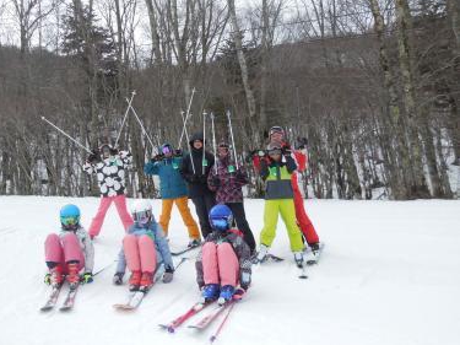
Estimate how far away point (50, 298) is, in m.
4.72
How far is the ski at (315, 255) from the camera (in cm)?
568.9
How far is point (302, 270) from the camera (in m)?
5.32
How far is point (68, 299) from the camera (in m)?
4.66
